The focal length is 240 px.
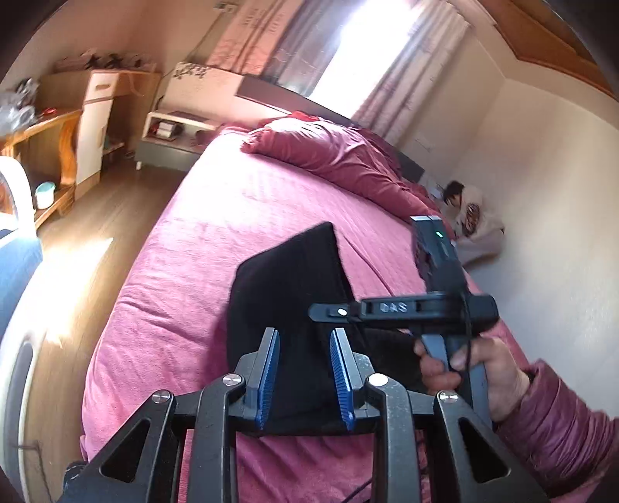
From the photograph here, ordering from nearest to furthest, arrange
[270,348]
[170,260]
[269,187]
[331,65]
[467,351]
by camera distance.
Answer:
[270,348]
[467,351]
[170,260]
[269,187]
[331,65]

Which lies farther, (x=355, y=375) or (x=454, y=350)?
(x=454, y=350)

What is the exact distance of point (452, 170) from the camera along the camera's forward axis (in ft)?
7.33

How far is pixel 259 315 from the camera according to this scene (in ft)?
0.85

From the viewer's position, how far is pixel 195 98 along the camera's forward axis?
128.1 cm

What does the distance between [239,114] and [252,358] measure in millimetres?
1862

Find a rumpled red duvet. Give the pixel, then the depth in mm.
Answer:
[333, 155], 1144 mm

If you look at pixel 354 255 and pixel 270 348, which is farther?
pixel 354 255

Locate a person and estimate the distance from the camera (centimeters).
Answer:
(472, 217), 176.7 centimeters

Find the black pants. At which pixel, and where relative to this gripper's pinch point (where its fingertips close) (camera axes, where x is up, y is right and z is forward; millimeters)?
(286, 294), offset (7, -19, 132)

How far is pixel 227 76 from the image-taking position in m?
1.23

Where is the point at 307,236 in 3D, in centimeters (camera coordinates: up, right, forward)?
(3.8, 0.4, 27.3)

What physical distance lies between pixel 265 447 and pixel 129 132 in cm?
215.7

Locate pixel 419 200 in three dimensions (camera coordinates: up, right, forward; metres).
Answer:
(0.481, 0.804, 1.467)

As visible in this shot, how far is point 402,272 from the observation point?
29.17 inches

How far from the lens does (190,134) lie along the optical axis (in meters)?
1.42

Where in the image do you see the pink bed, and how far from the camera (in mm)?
(232,217), 529 mm

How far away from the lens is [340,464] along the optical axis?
227 mm

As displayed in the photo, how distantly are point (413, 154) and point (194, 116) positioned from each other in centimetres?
205.2

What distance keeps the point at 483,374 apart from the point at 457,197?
8.185 feet

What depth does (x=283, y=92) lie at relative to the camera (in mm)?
1404

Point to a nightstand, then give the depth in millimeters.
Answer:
(170, 136), 1281 millimeters
